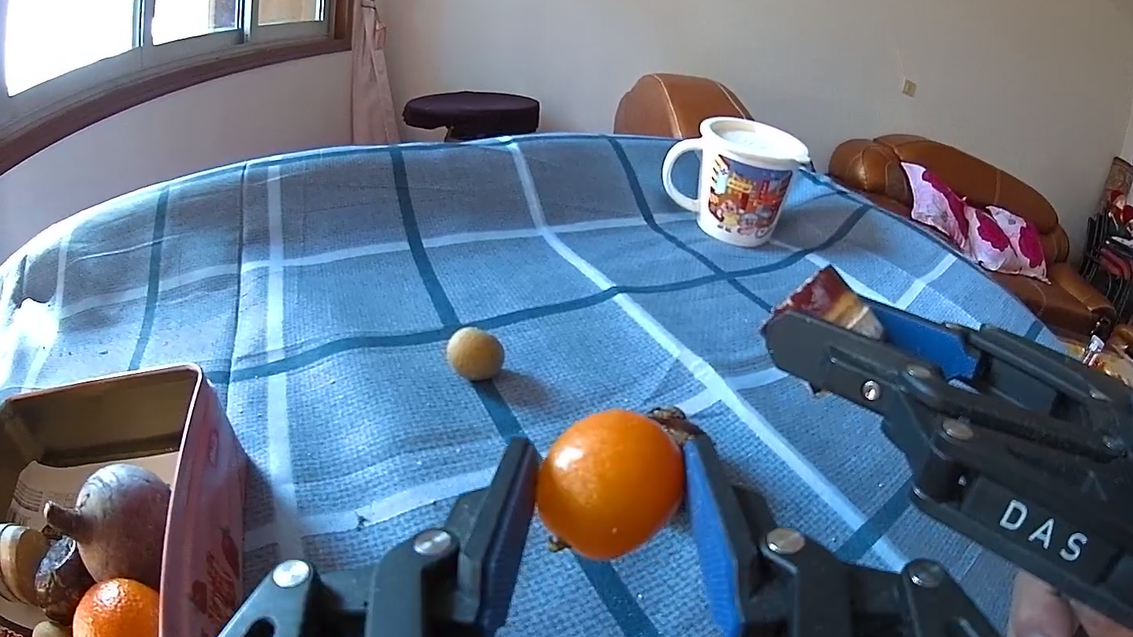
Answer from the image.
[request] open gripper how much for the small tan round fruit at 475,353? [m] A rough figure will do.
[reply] 0.03 m.
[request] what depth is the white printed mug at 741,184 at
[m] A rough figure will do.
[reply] 0.38 m.
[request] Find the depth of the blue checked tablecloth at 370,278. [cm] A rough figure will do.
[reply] 29 cm.
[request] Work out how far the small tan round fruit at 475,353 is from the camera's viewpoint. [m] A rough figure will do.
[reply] 0.22 m.
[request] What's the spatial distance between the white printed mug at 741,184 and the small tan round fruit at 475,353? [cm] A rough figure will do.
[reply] 27 cm.
